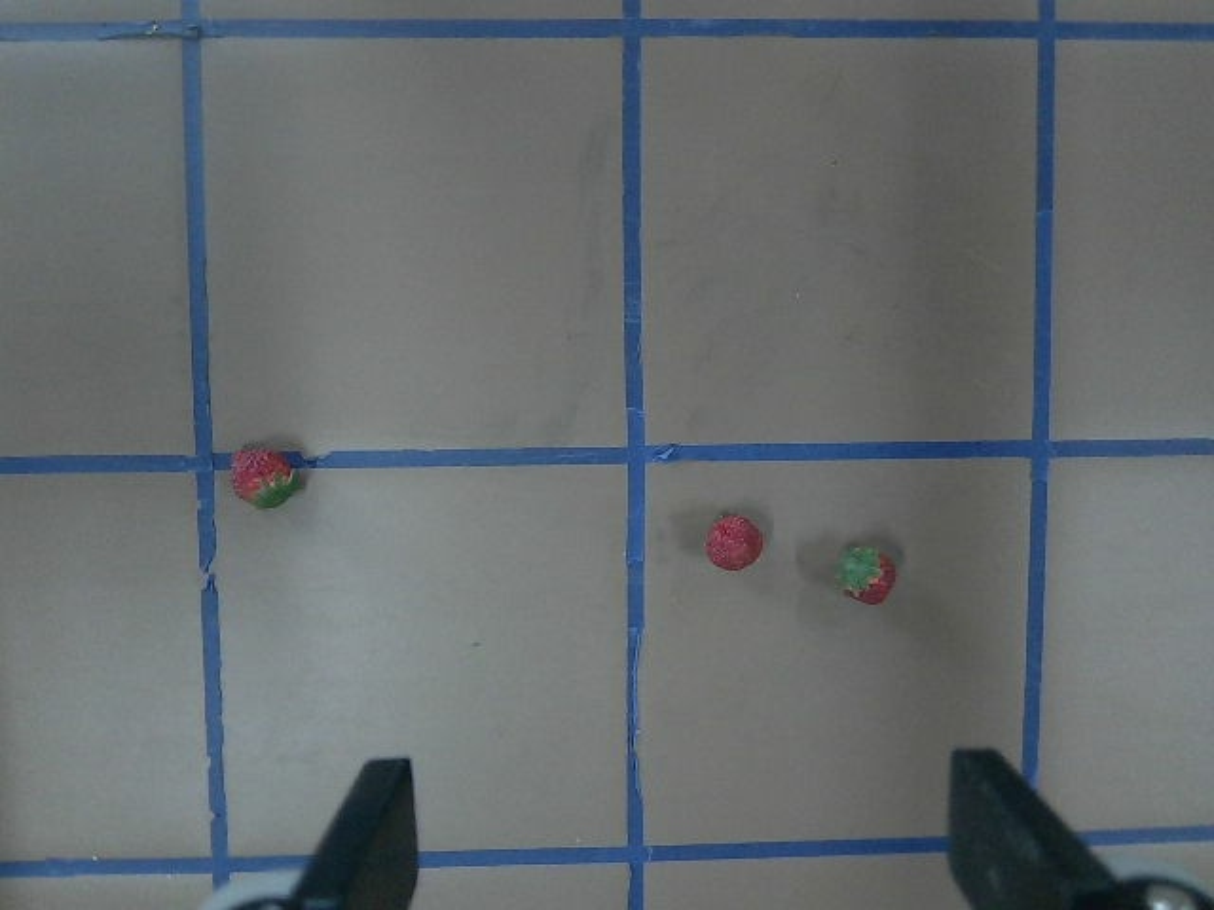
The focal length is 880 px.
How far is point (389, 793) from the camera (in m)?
0.13
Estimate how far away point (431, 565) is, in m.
0.51
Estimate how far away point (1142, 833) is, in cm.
53.0
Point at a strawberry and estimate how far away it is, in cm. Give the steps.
Pixel: (262, 474)
Edges: (232, 477), (300, 477)
Apparent size = 300 - 232 = 68 px
Physical size ~ 3.7 cm
Distance from the camera = focal length * physical size / apparent size = 880 * 3.7 / 68 = 47.9 cm
